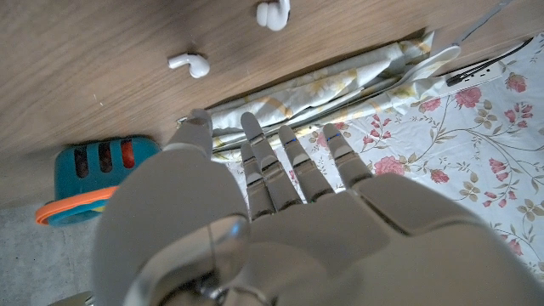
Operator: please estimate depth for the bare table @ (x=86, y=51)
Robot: Approximately 129 millimetres
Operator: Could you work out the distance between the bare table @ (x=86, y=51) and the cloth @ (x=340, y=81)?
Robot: Approximately 231 millimetres
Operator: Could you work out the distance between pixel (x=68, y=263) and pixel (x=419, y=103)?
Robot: Approximately 1334 millimetres
